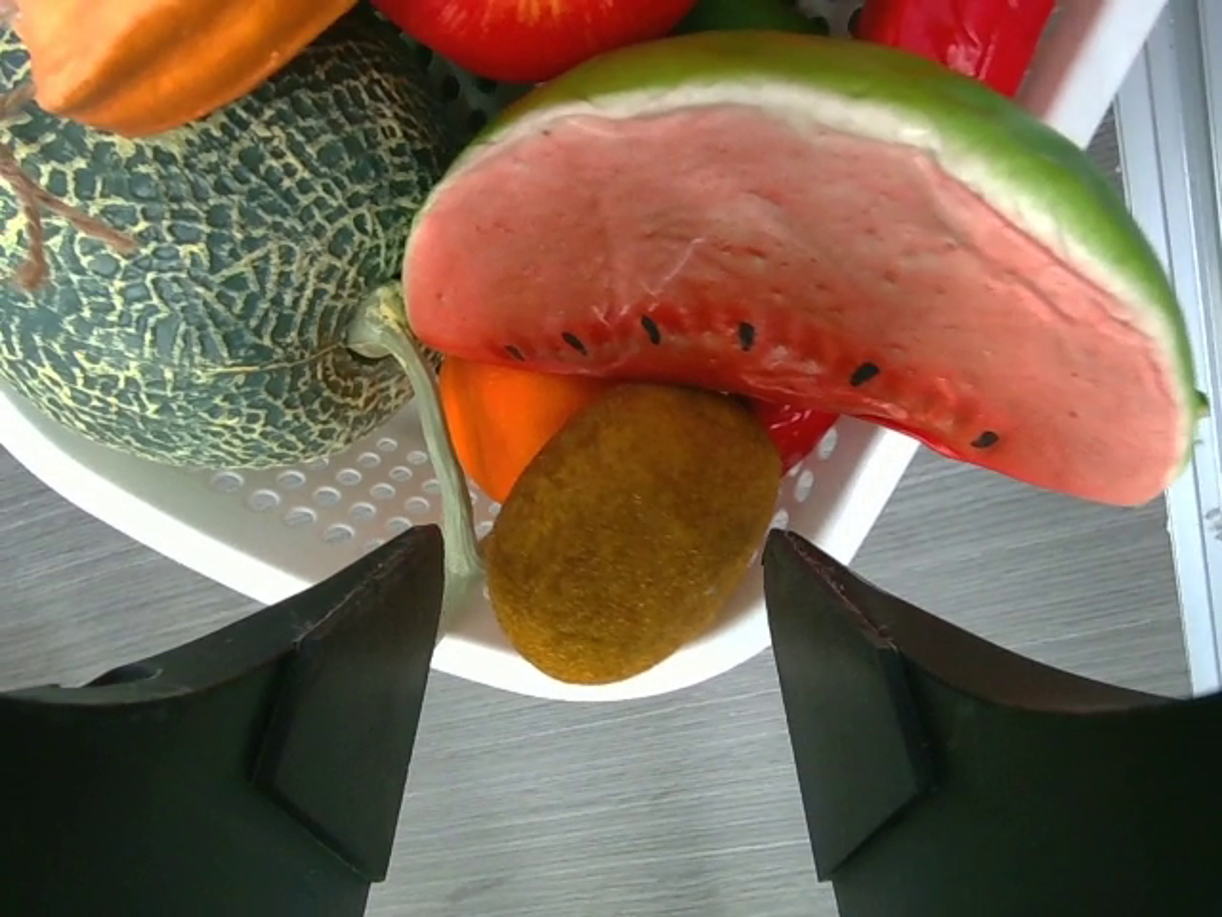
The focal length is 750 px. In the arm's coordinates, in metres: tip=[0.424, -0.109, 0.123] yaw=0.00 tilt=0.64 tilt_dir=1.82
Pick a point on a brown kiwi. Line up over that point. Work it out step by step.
Brown kiwi: at (631, 526)
Going straight down, the gripper lands at: (599, 547)
Error right in the picture ≈ 0.008 m
Error up in the picture ≈ 0.008 m
Picture right, in the arm's axes = (cos(yaw), sin(yaw)) = (cos(0.00), sin(0.00)) = (1.000, 0.000)
Picture up, in the arm's axes = (-sin(yaw), cos(yaw)) = (0.000, 1.000)
Move = error right × picture right + error up × picture up = 0.008 × (1.000, 0.000) + 0.008 × (0.000, 1.000) = (0.008, 0.008) m
New position = tip + move = (0.424, -0.109) + (0.008, 0.008) = (0.432, -0.101) m
Length of the move = √(0.008² + 0.008²) = 0.011 m
Lined up before the move (within 0.02 m)? 0.011 < 0.02, so yes
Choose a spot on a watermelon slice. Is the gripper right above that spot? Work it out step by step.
Watermelon slice: at (783, 251)
Going straight down, the gripper lands at: (599, 547)
Error right in the picture ≈ 0.032 m
Error up in the picture ≈ 0.057 m
Picture right, in the arm's axes = (cos(yaw), sin(yaw)) = (cos(0.00), sin(0.00)) = (1.000, 0.000)
Picture up, in the arm's axes = (-sin(yaw), cos(yaw)) = (0.000, 1.000)
Move = error right × picture right + error up × picture up = 0.032 × (1.000, 0.000) + 0.057 × (0.000, 1.000) = (0.032, 0.057) m
New position = tip + move = (0.424, -0.109) + (0.032, 0.057) = (0.456, -0.052) m
Length of the move = √(0.032² + 0.057²) = 0.065 m
Lined up (within 0.02 m)? 0.065 ≥ 0.02, so no
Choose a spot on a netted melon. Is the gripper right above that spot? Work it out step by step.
Netted melon: at (193, 251)
Going straight down, the gripper lands at: (599, 547)
Error right in the picture ≈ -0.072 m
Error up in the picture ≈ 0.056 m
Picture right, in the arm's axes = (cos(yaw), sin(yaw)) = (cos(0.00), sin(0.00)) = (1.000, 0.000)
Picture up, in the arm's axes = (-sin(yaw), cos(yaw)) = (0.000, 1.000)
Move = error right × picture right + error up × picture up = -0.072 × (1.000, 0.000) + 0.056 × (0.000, 1.000) = (-0.072, 0.056) m
New position = tip + move = (0.424, -0.109) + (-0.072, 0.056) = (0.352, -0.053) m
Length of the move = √((-0.072)² + 0.056²) = 0.091 m
Lined up (within 0.02 m)? 0.091 ≥ 0.02, so no
